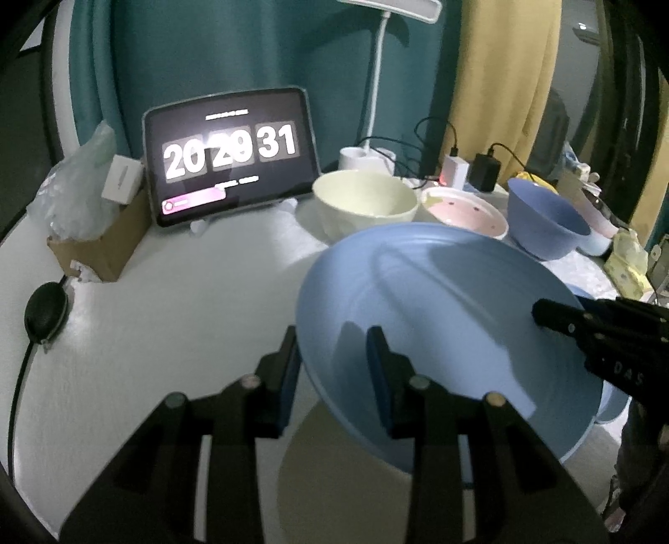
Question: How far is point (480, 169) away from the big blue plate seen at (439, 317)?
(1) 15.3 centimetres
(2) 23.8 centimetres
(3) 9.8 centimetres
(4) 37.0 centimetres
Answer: (4)

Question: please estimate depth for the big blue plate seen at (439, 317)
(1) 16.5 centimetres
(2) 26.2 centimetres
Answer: (1)

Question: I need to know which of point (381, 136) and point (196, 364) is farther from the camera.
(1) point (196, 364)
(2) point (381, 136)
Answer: (2)

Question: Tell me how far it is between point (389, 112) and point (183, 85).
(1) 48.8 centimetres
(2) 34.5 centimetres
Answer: (2)

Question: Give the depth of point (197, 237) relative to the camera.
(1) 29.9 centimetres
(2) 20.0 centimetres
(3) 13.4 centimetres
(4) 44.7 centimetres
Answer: (1)

